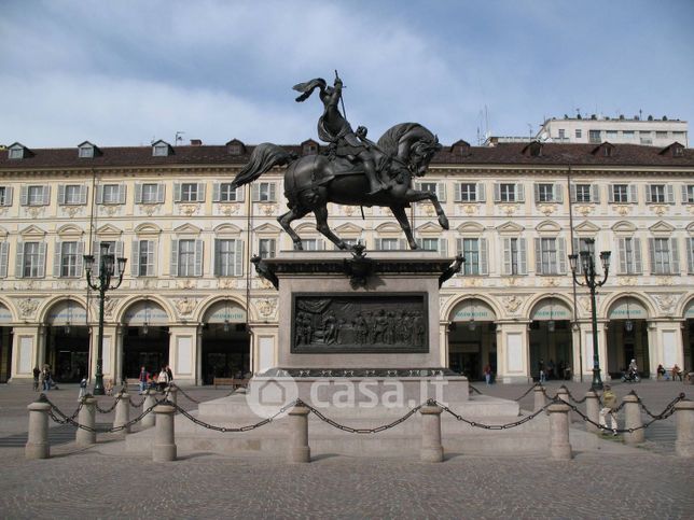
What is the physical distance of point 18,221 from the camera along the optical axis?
44.6 metres

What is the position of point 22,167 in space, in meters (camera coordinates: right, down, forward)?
(-20.01, -5.71, 44.75)

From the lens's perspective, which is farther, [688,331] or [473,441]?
[688,331]

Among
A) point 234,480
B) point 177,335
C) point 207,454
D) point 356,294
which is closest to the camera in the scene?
point 234,480

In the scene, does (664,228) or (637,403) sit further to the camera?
(664,228)

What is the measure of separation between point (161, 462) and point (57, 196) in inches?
1487

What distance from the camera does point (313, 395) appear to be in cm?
1316

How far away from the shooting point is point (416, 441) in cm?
1167

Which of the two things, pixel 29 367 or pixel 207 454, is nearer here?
pixel 207 454

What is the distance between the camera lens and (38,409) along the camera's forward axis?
11.9 m

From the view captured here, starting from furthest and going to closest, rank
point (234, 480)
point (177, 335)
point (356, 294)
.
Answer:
point (177, 335) → point (356, 294) → point (234, 480)

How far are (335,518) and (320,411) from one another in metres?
5.29

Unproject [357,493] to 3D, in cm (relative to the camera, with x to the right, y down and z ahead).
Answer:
(12, 281, 873)

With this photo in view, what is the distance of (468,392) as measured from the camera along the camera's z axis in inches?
536

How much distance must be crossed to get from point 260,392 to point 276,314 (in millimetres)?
30284

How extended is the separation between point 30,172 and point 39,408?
36887 millimetres

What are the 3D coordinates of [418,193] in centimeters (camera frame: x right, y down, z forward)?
(143, -134, 1453)

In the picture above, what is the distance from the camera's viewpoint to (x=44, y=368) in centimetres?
3831

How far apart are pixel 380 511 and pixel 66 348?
1717 inches

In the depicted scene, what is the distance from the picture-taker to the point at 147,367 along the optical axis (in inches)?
1871

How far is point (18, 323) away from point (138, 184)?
10925 millimetres

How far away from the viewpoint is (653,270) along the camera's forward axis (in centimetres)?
4409

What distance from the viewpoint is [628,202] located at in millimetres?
45031
